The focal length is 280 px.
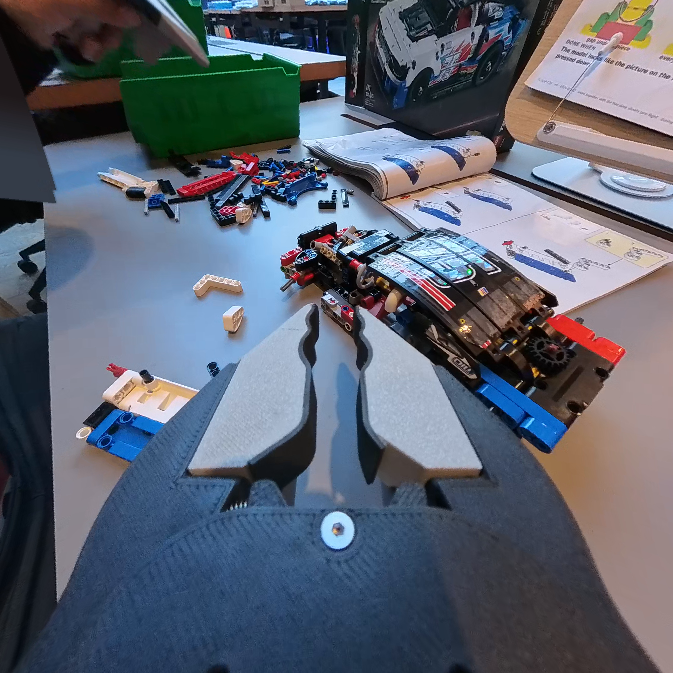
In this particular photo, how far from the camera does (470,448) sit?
0.07 m

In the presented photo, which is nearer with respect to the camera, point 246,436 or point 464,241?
point 246,436

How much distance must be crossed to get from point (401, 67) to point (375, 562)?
30.69 inches

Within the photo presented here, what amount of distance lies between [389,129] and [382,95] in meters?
0.13

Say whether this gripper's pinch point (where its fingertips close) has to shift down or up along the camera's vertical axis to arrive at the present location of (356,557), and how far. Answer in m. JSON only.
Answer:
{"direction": "down", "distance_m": 0.050}

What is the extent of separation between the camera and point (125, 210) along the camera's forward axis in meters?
0.37

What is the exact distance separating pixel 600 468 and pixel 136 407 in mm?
284

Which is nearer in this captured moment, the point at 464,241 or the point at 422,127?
the point at 464,241

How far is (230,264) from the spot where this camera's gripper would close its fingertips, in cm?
19.0

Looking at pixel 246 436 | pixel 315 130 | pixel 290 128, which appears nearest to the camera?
pixel 246 436

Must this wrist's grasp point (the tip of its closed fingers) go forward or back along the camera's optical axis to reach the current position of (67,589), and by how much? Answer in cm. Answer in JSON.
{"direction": "back", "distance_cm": 10.7}

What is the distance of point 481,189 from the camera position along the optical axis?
38.9 centimetres

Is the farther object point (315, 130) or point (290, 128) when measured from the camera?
point (315, 130)

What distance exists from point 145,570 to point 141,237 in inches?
14.86

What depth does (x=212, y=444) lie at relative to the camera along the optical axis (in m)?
0.07

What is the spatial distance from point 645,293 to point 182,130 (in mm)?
654

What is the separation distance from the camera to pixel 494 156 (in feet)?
1.33

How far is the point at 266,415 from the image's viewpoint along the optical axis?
0.08 metres

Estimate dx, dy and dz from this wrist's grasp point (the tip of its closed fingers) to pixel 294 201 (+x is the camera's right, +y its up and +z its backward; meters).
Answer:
(-0.055, 0.164, -0.220)

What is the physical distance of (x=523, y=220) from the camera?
338 mm

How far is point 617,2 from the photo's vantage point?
11.73 inches

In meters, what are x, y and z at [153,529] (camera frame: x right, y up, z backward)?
(-0.034, -0.036, -0.053)

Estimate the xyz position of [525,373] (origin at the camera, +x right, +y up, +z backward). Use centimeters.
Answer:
(9.9, -2.0, -14.8)

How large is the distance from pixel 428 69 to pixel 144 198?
53.8 centimetres

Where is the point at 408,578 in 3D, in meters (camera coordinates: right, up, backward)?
(0.011, -0.038, -0.044)

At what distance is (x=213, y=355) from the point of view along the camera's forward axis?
22.0cm

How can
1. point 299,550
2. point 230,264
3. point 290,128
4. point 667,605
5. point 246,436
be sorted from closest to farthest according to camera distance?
point 299,550 → point 246,436 → point 667,605 → point 230,264 → point 290,128
